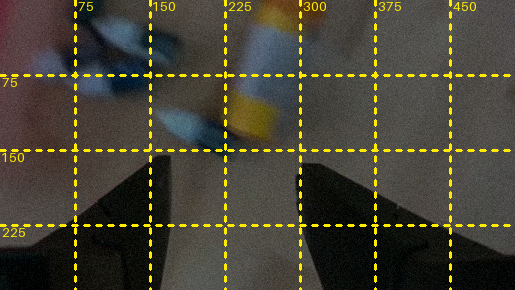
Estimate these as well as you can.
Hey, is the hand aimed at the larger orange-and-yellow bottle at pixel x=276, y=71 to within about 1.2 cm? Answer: No.
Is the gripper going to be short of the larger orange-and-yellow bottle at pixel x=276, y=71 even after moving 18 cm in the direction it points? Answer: No.
